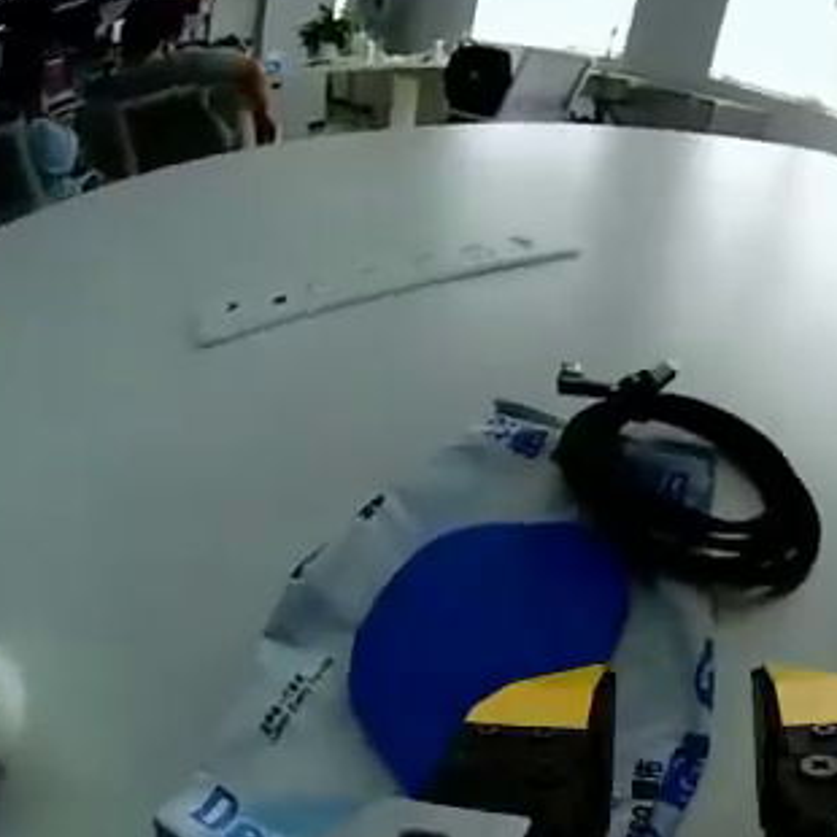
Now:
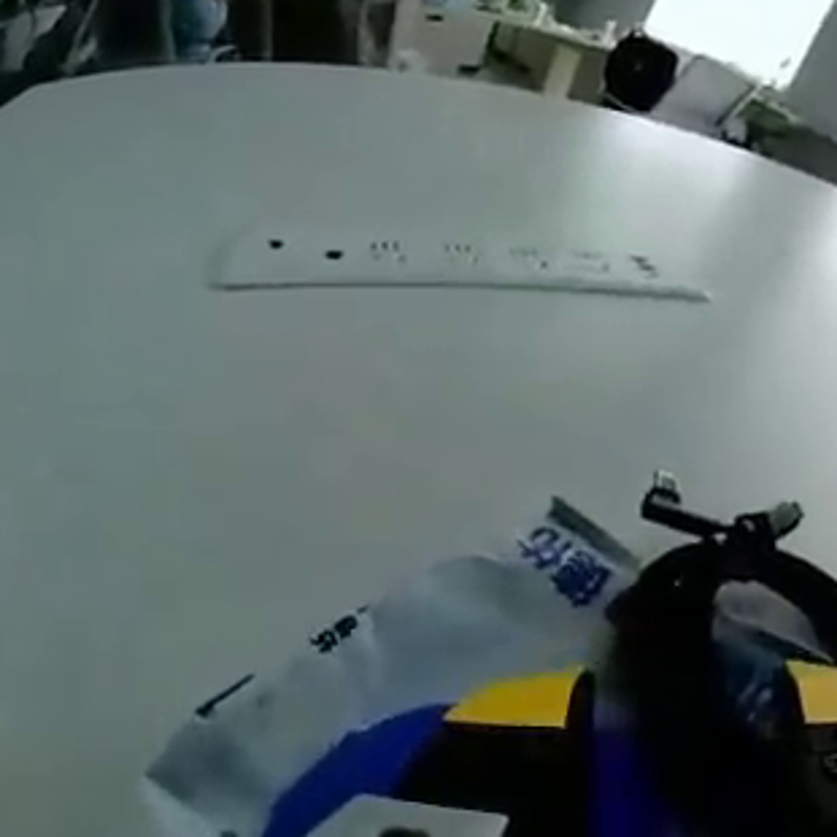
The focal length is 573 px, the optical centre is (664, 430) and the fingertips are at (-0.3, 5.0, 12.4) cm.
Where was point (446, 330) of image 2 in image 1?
[382, 326]
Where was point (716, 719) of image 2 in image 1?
[643, 497]
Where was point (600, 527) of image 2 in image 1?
[533, 408]
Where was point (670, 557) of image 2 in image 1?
[584, 414]
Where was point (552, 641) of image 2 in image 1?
[518, 483]
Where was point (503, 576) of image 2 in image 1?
[475, 451]
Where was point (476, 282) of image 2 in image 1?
[389, 290]
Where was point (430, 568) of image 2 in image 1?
[425, 457]
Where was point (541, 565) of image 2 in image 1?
[498, 438]
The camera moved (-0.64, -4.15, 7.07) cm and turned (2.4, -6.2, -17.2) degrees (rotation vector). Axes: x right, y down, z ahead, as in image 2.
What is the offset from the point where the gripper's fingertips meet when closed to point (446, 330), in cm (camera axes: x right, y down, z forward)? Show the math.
Match in image 1: (382, 326)
Lens distortion: too large to triangulate
Depth: about 23.7 cm
Right of the camera: about -9.6 cm
Down from the camera: about -4.4 cm
Offset = (right, down, depth) - fingertips = (-9.6, -4.4, 23.7) - (-0.3, 5.0, 12.4) = (-9.3, -9.4, 11.3) cm
Would closing now pinch that exact spot? no
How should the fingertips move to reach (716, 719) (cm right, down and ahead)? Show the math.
Match in image 1: (643, 497)
Lens distortion: too large to triangulate
Depth: about 13.4 cm
Right of the camera: about 1.3 cm
Down from the camera: about 7.4 cm
Offset = (right, down, depth) - fingertips = (1.3, 7.4, 13.4) - (-0.3, 5.0, 12.4) = (1.6, 2.4, 1.0) cm
Would closing now pinch that exact spot? no
